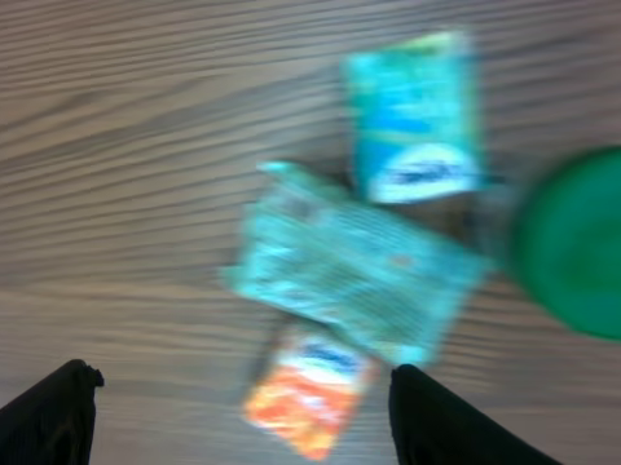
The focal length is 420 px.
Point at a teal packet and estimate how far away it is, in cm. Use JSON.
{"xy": [415, 163], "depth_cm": 19.7}
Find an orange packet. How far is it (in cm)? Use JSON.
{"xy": [303, 399], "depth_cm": 23.2}
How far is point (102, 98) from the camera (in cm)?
25.0
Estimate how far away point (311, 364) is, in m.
0.23
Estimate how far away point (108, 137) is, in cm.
25.4
